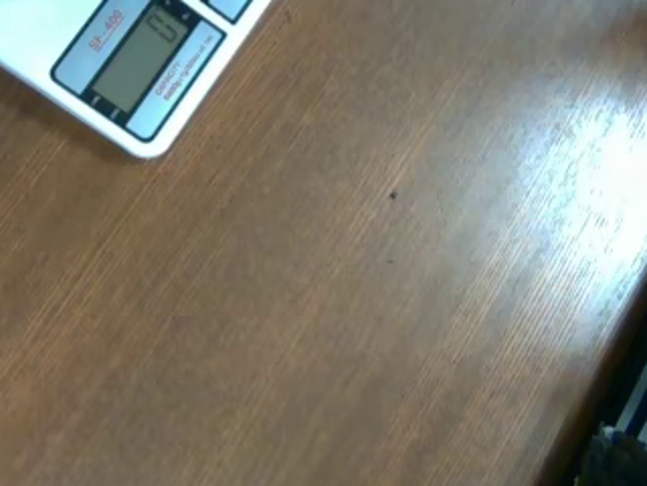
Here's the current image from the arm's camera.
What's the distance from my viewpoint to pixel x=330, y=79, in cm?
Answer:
34.2 centimetres
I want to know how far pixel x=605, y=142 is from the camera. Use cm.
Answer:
37.2 centimetres
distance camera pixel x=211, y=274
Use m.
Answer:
0.320 metres
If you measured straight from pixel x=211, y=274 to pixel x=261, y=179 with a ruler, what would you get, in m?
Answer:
0.054 metres
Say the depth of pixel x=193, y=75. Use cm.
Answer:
31.1 centimetres
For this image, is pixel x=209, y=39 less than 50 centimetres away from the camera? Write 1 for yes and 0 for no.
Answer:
1
